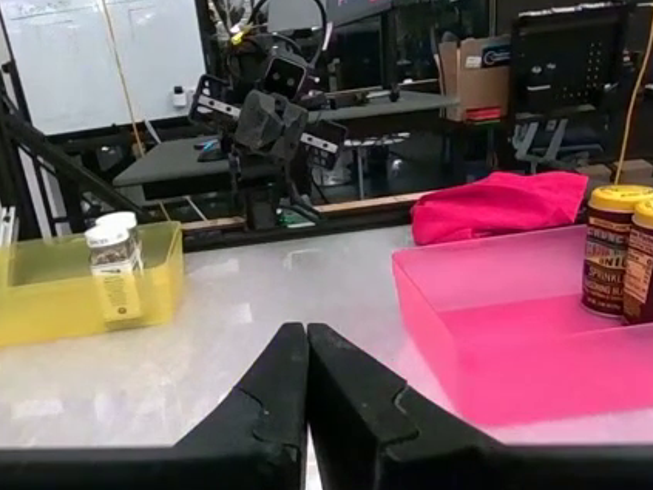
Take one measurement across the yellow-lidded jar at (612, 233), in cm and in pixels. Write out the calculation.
Actual size ≈ 11.1 cm
Edges: (588, 307), (629, 186)
Size in pixels = √((629 - 588)² + (307 - 186)²) = 128 px
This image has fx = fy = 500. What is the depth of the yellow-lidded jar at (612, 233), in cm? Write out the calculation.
Distance = focal length × actual size / size in pixels = 500 × 11.1 / 128 = 43.4 cm
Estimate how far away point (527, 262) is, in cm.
47.7
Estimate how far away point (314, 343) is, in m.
0.09
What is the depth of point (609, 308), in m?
0.43
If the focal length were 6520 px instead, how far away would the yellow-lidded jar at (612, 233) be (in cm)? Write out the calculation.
Distance = focal length × actual size / size in pixels = 6520 × 11.1 / 128 = 565.4 cm
